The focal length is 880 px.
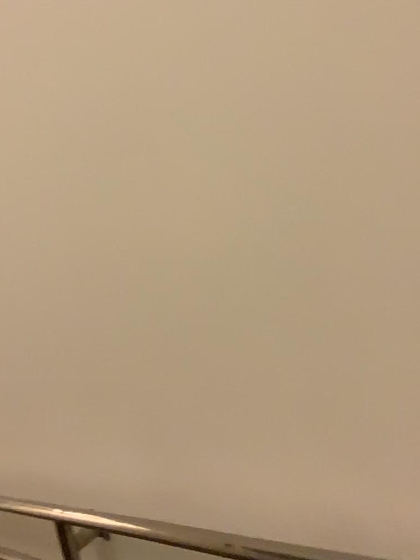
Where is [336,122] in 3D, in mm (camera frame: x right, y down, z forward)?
(124, -154, 853)

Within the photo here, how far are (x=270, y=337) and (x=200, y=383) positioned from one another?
0.23 meters

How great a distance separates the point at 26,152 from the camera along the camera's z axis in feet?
4.62

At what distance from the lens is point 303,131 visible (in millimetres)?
895

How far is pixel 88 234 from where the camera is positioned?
1376 mm

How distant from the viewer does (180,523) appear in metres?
1.62

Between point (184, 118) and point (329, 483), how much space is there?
1.68ft

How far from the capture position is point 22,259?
5.33 feet

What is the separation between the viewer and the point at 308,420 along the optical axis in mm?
1148

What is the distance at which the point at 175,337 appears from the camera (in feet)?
4.32

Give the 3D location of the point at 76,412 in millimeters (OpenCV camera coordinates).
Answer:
(-264, 260, 1771)

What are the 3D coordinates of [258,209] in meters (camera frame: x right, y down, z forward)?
(0.06, -0.08, 1.02)

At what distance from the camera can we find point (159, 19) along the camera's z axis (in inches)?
38.9

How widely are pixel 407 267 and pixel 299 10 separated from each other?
27 centimetres

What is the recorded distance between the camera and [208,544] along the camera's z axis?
1.52m
